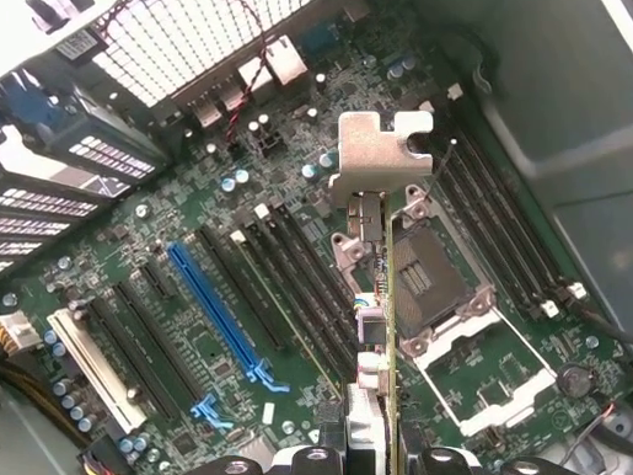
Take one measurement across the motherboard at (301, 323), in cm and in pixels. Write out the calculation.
Physical size ≈ 30.3 cm
Edge pixels: (118, 445), (519, 180)
Apparent size = sqrt((519 - 118)^2 + (445 - 180)^2) = 481 px
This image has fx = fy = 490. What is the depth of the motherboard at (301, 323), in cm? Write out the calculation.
Distance = focal length * physical size / apparent size = 490 * 30.3 / 481 = 30.9 cm
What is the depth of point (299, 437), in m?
0.311
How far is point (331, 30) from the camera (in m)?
0.297
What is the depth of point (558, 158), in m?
0.264
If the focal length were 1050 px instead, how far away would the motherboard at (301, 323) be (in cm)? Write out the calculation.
Distance = focal length * physical size / apparent size = 1050 * 30.3 / 481 = 66.1 cm
